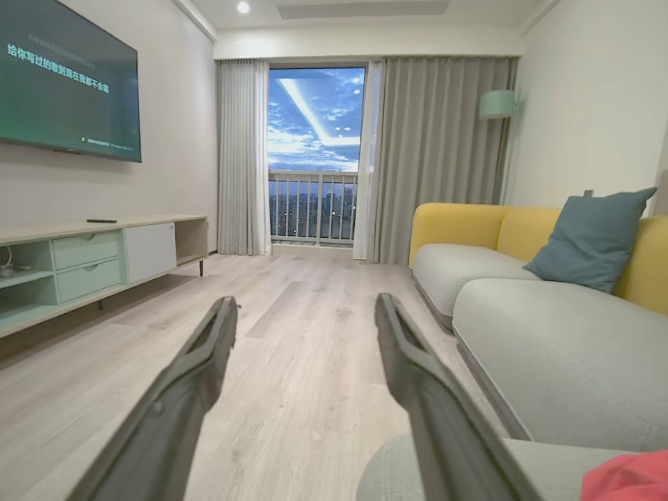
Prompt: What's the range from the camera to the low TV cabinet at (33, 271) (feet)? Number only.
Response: 4.2

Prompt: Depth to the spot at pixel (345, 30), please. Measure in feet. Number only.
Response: 11.8

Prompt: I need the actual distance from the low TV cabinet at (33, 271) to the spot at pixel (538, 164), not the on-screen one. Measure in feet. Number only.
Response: 11.4

